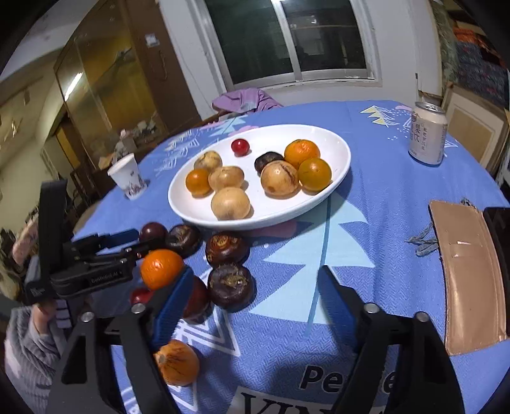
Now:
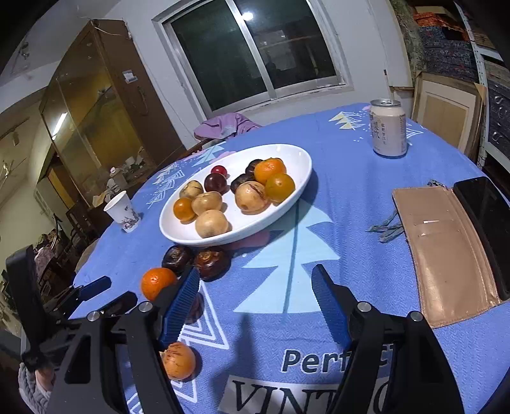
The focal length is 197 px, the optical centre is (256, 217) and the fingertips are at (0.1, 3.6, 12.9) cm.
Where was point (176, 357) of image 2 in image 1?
[177, 363]
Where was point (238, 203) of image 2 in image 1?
[265, 184]
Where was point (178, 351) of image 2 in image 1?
[180, 357]
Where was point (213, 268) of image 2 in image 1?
[229, 257]
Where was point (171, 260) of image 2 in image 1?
[176, 241]
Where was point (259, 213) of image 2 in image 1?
[287, 198]
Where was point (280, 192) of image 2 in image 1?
[315, 179]
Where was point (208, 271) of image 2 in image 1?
[222, 260]
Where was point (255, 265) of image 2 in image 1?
[278, 260]
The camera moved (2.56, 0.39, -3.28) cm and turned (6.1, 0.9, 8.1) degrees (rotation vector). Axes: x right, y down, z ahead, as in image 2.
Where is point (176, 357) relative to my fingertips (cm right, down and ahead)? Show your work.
In image 1: (177, 363)
Lens distortion: too large to triangulate
Estimated depth ≈ 11.9 cm
Right of the camera ≈ -6.4 cm
Down from the camera ≈ 11.3 cm
From the fingertips = (right, down, depth) - fingertips = (-6.4, 11.3, 11.9) - (0.1, 3.6, 12.9) = (-6.5, 7.7, -1.0) cm
Would closing now pinch that exact spot? no
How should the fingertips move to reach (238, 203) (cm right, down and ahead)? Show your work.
In image 1: (265, 184)
Lens distortion: small
Corrected for the turn = (265, 184) rotated by (-6.1, -0.9, -8.1) degrees = (259, 204)
Shift in x = 259 - 238 = 21 px
Pixels from centre = 259 - 256 = 3 px
Depth = (focal length × move right - pixels from centre × move ahead) / shift = (197 × 2.56 - 3 × (-3.28)) / 21 = (504.32 - (-9.84)) / 21 = 514.16 / 21 = 24.5 cm
Right of the camera = (x - centre x) × depth / focal length = (238 - 256) × 24.5 / 197 = -2.2 cm
Down from the camera = (y - centre y) × depth / focal length = (203 - 217) × 24.5 / 197 = -1.7 cm
From the fingertips = (right, down, depth) - fingertips = (-2.2, -1.7, 24.5) - (0.1, 3.6, 12.9) = (-2.3, -5.3, 11.6) cm
Would closing now pinch that exact spot? no
